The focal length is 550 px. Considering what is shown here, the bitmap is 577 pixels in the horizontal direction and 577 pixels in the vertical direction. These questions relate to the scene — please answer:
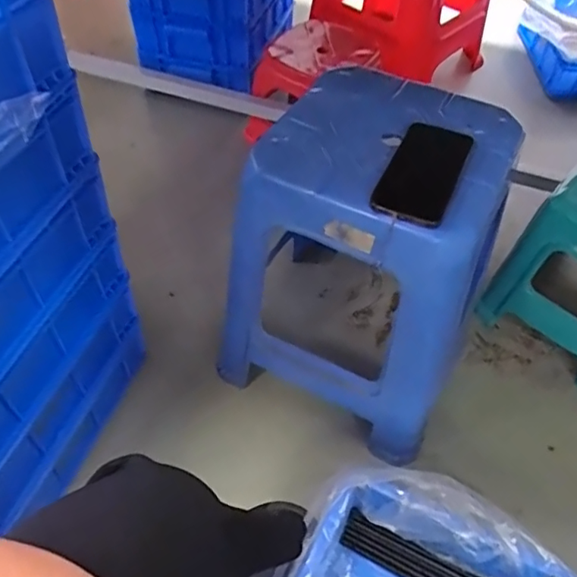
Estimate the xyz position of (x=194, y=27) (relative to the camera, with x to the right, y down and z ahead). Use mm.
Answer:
(-200, -555, 1170)

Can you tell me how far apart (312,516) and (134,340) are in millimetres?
380

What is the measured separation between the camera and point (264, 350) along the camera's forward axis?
0.778 metres

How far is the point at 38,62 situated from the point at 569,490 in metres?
0.892

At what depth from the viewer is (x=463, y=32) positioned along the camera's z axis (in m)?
1.325

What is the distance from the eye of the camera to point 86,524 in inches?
13.67

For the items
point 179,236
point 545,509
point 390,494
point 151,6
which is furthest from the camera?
point 151,6

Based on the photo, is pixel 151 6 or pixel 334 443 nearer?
pixel 334 443

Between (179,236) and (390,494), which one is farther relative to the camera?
(179,236)

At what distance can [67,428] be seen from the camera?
2.439 feet

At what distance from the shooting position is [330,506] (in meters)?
0.685

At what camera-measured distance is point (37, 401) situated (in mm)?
663

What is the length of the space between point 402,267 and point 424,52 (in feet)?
2.941

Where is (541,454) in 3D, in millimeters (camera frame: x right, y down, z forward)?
(398, 261, 862)

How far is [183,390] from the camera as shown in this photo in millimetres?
892

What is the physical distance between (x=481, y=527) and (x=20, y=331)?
1.928 feet

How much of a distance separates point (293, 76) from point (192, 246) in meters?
0.453

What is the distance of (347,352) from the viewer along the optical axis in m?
1.014

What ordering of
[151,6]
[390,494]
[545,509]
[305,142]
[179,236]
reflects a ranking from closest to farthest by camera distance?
[305,142] < [390,494] < [545,509] < [179,236] < [151,6]

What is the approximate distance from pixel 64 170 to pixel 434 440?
2.118 ft

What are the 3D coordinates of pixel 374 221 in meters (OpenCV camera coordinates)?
(0.089, -0.069, 0.563)

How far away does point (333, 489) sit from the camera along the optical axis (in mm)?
709

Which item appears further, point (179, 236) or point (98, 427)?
point (179, 236)
